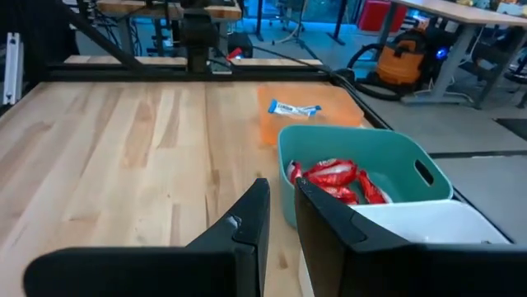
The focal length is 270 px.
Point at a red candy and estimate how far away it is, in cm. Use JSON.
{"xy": [333, 172], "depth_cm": 39.5}
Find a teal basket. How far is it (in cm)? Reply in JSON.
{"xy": [403, 172], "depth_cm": 39.9}
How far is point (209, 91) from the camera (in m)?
0.646
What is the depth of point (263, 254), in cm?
6.8
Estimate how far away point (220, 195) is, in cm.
37.9
